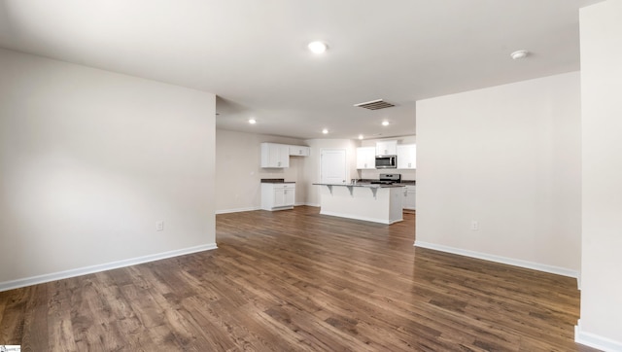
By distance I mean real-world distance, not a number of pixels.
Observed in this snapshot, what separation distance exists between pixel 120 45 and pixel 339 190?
568 centimetres

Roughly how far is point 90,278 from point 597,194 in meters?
4.75

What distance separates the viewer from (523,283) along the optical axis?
297 centimetres

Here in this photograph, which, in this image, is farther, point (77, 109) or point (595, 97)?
point (77, 109)

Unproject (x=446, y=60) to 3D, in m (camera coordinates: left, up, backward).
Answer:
(-1.44, 1.23, -2.88)

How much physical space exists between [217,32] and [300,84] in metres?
1.50

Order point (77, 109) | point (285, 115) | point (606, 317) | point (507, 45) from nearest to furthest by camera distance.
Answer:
point (606, 317) → point (507, 45) → point (77, 109) → point (285, 115)

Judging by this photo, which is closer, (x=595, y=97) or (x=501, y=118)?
(x=595, y=97)

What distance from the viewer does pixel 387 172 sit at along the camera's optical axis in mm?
9609

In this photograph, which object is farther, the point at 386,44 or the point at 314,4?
the point at 386,44

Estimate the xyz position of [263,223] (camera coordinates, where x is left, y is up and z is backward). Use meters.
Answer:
(1.12, -1.12, -6.39)

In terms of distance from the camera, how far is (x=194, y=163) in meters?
4.06

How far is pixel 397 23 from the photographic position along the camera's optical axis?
217 centimetres

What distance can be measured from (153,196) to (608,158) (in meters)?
4.57

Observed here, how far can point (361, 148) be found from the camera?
32.1ft

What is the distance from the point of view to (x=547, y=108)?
11.0 feet

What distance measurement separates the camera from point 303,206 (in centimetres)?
949

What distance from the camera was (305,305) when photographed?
2.45 metres

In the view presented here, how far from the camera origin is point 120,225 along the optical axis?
3410 mm

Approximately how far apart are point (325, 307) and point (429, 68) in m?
2.78

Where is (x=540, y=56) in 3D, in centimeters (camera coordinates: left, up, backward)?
(-236, 122, -277)

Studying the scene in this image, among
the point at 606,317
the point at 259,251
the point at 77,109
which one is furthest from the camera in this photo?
the point at 259,251

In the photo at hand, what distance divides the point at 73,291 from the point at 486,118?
5367 mm
